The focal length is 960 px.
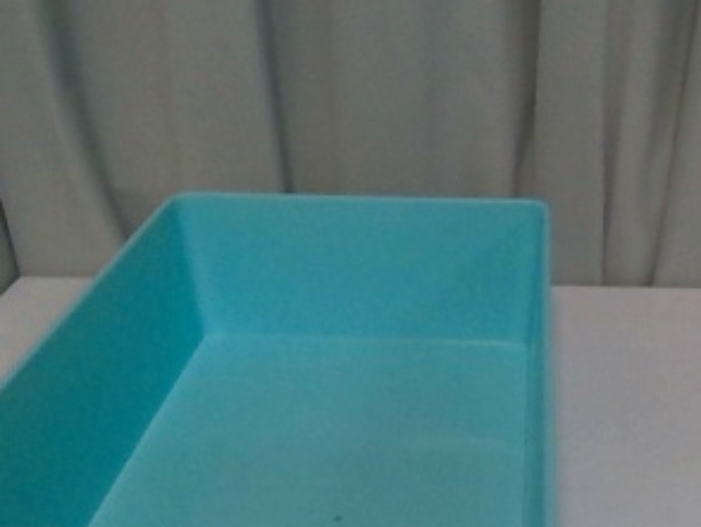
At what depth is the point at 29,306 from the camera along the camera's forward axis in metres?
0.726

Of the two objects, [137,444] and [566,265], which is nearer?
[137,444]

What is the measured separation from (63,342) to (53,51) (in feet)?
0.733

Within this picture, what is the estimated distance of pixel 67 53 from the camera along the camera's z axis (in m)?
0.647

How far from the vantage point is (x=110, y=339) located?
55.1cm

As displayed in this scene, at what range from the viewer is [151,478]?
1.739 feet

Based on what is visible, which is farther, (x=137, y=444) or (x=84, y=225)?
(x=84, y=225)

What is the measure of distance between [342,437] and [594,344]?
21.5 centimetres

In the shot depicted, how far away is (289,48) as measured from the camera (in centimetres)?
63.1

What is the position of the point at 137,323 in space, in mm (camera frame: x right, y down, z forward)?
(-125, 36, 585)

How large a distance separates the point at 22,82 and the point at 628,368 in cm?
43.7

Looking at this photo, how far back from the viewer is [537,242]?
59.2 cm

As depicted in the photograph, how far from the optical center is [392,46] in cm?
59.7

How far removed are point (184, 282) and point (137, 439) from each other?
0.123m

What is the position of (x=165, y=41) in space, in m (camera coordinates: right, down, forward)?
(-0.112, -0.136, 0.620)

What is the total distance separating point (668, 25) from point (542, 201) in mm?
136

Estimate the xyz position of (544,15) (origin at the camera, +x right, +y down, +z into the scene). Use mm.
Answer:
(117, -148, 572)

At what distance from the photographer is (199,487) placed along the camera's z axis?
0.519 m

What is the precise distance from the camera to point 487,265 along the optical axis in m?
0.624

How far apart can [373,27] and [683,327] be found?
1.026ft
